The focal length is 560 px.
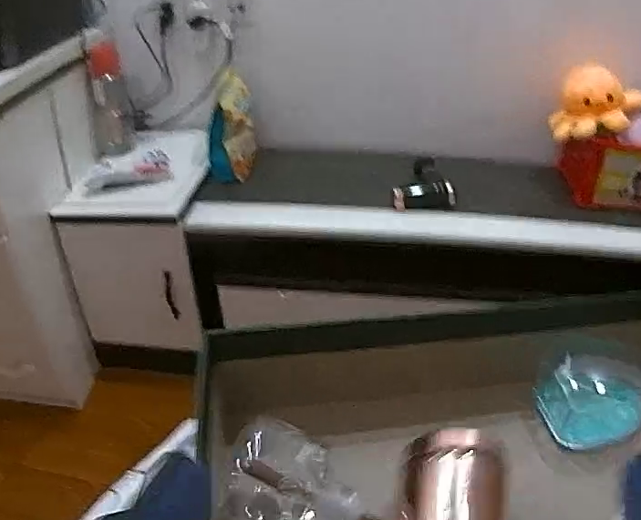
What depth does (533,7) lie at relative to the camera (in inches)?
42.91

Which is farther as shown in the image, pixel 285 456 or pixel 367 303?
pixel 367 303

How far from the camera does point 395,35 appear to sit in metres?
1.178

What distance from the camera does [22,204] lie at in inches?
38.43

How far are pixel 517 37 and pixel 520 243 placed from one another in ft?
1.642

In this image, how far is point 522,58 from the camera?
1.160m

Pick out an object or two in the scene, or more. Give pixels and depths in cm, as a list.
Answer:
- rose-gold metal tin [452,504]: 19.0 cm
- tray [423,322]: 26.2 cm

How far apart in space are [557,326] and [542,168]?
110.1 cm

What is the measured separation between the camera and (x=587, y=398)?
25.5 cm

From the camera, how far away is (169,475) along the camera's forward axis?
10.0cm

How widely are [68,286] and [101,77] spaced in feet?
1.525

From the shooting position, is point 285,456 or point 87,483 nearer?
point 285,456

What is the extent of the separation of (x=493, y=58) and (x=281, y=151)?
0.540 meters

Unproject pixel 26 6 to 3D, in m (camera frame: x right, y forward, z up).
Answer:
(-0.621, 0.961, 0.522)

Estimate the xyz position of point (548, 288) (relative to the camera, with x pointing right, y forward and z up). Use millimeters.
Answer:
(446, 1040, -52)

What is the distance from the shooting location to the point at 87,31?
3.835ft

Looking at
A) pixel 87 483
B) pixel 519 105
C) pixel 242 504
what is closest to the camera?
pixel 242 504

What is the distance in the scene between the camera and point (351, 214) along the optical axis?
3.529 feet
